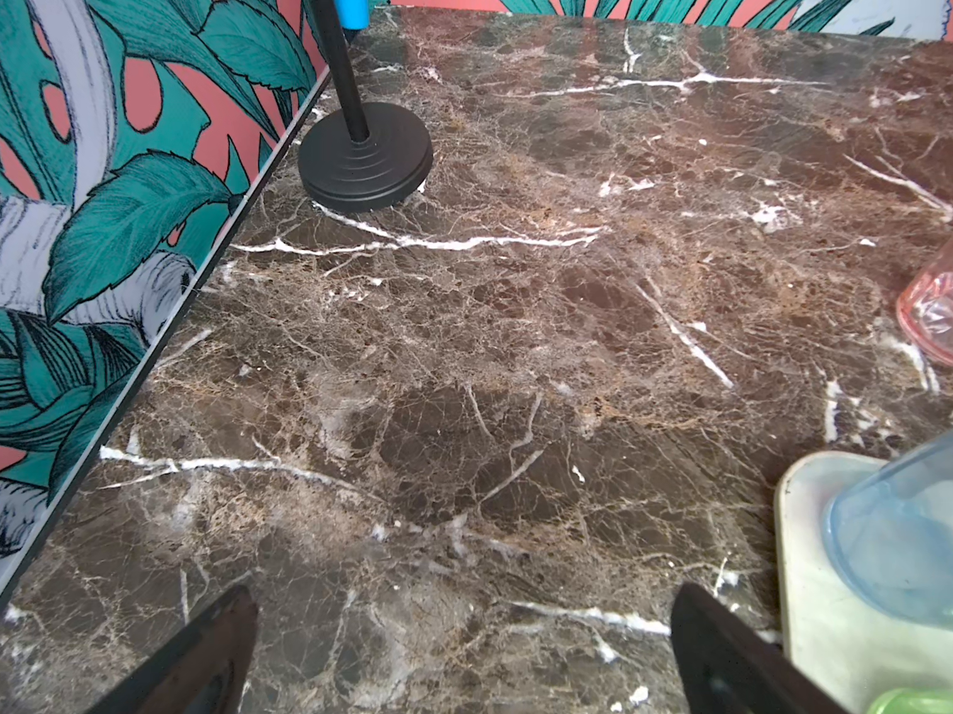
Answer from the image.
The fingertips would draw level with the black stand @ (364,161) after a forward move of 313 mm.
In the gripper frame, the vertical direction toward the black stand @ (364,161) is up.
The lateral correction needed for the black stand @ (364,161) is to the left.
